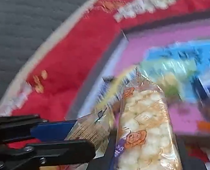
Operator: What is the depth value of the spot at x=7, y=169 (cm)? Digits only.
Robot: 10.8
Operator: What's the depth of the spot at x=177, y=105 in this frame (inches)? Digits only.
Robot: 8.9
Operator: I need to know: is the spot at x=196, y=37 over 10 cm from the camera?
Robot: Yep.
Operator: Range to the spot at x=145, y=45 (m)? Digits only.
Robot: 0.356
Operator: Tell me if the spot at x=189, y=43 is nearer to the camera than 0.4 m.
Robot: Yep.
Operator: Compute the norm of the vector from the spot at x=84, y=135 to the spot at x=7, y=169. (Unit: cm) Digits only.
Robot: 7.4
